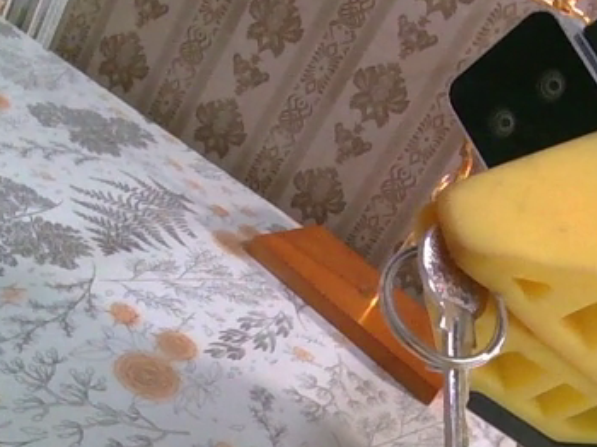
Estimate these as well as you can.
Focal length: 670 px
How far into the scene is the key seen at (451, 391), counting from the camera? Tell me briefly.

I'd estimate 115 mm.

Estimate the camera's range to pixel (173, 362). Tell me briefly.

Somewhere near 429 mm.

Depth-wise, pixel (183, 343) or pixel (69, 376): which comes first? Tell me briefly.

Pixel (69, 376), I think.

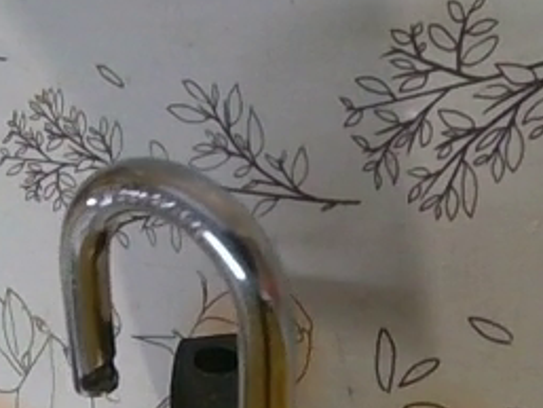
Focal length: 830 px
How far into the scene is pixel (385, 43), counting from the camera? Tell me briefly.

I'd estimate 102 mm.

Estimate the camera's range to pixel (307, 184). Tell me briefly.

Somewhere near 107 mm.

Depth-wise, pixel (385, 72) or pixel (11, 123): which comes first? Tell me briefly.

Pixel (385, 72), I think.

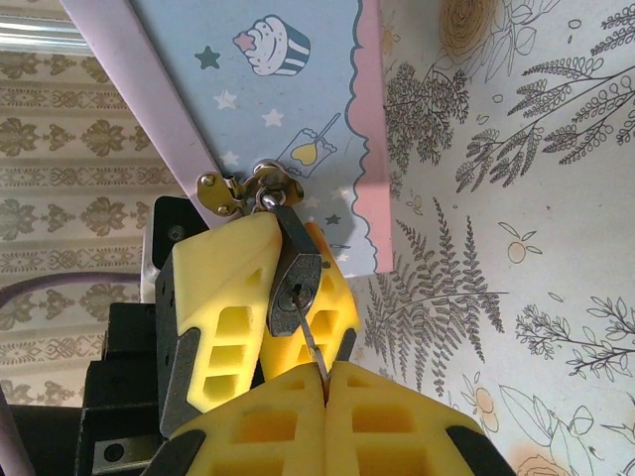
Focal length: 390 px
How far into the scene is the blue tin seen at (274, 89), counting from the camera? Tell me briefly.

I'd estimate 114 mm.

Estimate the camera's range to the brass hasp seen at (236, 188). Tell me briefly.

Somewhere near 139 mm.

Depth-wise, pixel (99, 324) or pixel (615, 233): which comes first? Tell me briefly.

Pixel (615, 233), I think.

